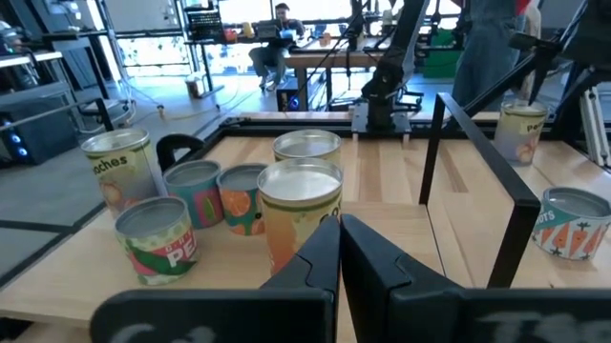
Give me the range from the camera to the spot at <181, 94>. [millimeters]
4249 mm.
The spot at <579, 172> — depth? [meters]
0.502 m.
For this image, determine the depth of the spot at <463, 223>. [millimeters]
406 mm.
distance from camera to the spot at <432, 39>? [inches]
85.6 in.
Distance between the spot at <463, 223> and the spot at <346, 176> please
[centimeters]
19.9 cm.
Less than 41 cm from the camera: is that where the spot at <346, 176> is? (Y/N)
N.
